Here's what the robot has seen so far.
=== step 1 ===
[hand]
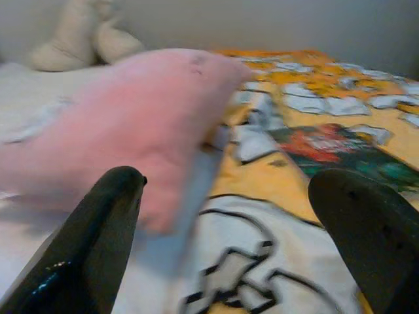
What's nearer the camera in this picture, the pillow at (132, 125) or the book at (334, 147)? The pillow.
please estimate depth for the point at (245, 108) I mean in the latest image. 17.7in.
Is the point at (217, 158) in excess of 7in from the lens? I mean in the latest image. Yep.
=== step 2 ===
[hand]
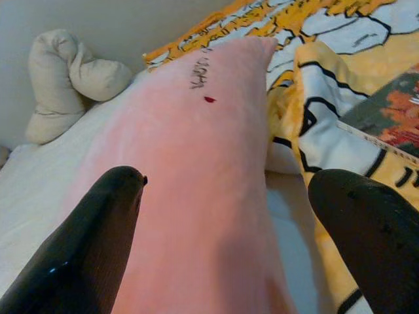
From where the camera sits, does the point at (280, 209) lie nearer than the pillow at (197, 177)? Nope.
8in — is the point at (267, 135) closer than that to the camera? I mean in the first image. Nope.
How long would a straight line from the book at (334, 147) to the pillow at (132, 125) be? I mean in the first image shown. 11.6in.
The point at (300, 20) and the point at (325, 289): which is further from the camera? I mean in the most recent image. The point at (300, 20).
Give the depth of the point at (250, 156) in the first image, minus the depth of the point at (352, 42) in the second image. -2.4in.
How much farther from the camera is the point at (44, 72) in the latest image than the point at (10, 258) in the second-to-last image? 25.9in.
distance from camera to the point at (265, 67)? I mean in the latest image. 12.3in.
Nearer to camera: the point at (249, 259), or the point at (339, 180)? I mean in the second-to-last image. The point at (339, 180).
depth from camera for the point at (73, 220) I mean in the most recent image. 2.6in.
